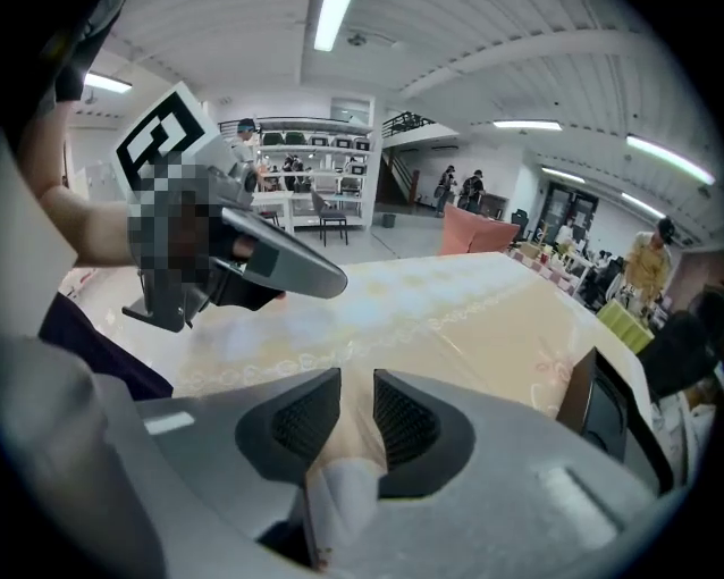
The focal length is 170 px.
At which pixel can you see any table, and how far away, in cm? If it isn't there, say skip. <477, 329>, 19 centimeters
